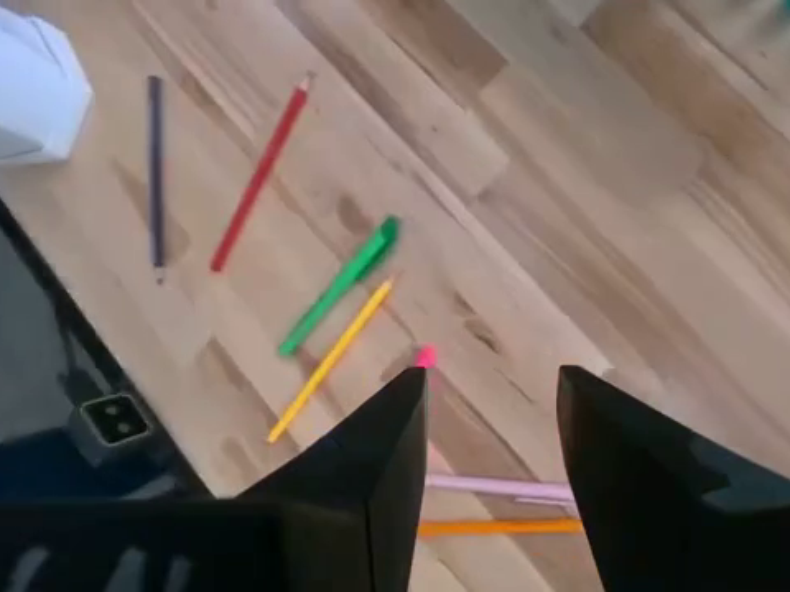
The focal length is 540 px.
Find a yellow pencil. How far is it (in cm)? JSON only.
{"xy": [381, 293], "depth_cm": 38.6}
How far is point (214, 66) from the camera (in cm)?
42.5
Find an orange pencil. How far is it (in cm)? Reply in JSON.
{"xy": [566, 525], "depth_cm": 35.4}
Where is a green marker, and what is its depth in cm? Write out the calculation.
Location: (369, 255)
Opposite edges: (283, 355), (397, 223)
Apparent size = sqrt((397 - 283)^2 + (355 - 223)^2) = 174 px
Real size ≈ 13.5 cm
Distance = focal length * real size / apparent size = 540 * 13.5 / 174 = 41.9 cm
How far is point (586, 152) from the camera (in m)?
0.345
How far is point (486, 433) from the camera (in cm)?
37.1
